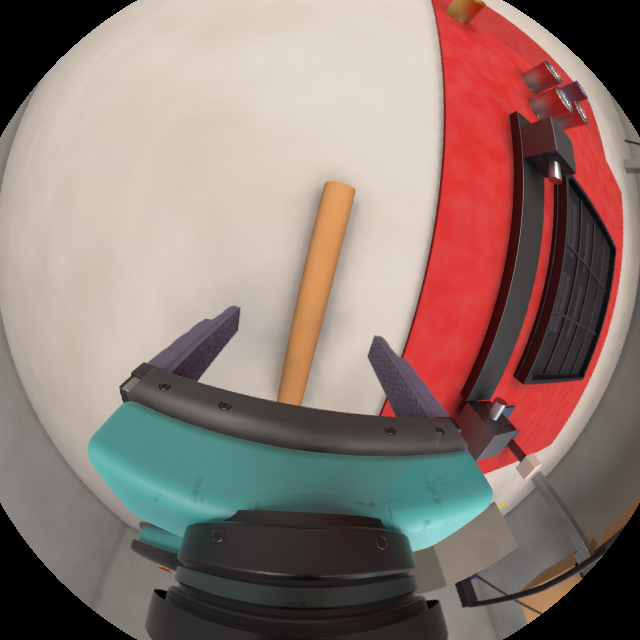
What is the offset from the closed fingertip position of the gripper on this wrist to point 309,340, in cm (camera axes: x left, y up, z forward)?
(-0.1, -1.1, 5.0)

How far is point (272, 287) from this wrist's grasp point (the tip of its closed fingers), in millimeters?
94

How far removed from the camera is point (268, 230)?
0.248 metres

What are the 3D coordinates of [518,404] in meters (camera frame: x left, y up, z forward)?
(-0.489, -0.208, 0.364)

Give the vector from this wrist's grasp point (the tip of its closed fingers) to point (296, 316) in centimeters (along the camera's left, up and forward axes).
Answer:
(1.4, 1.6, 4.6)

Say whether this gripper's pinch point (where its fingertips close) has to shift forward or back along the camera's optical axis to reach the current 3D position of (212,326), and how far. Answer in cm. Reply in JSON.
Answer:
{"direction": "back", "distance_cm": 6.5}

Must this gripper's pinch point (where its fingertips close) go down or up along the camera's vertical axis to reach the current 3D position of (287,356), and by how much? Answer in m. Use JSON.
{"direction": "down", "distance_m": 0.033}

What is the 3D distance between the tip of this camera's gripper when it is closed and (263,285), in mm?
101

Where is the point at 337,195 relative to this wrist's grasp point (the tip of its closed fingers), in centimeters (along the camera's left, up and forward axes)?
(-3.1, 14.2, -0.1)

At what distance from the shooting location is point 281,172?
0.225 metres

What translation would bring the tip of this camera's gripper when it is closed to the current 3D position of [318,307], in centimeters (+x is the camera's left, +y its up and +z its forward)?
(-1.1, 2.6, 3.9)

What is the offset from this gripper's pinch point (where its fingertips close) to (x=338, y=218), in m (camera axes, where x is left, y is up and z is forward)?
(-0.032, 0.119, 0.008)

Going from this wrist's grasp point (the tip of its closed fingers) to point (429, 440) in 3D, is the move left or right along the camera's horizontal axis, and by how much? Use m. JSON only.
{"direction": "right", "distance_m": 0.054}

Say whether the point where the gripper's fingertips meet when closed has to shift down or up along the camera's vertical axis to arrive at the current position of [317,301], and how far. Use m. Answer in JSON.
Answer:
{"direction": "up", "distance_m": 0.033}

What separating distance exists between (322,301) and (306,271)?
38 mm

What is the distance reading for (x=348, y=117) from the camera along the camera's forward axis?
0.659 feet

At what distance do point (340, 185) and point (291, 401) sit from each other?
270mm

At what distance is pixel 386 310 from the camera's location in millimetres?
286

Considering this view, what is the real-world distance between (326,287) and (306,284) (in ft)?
0.073

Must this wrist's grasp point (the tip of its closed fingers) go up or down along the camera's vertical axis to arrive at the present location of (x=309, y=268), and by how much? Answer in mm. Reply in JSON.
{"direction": "up", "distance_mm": 68}
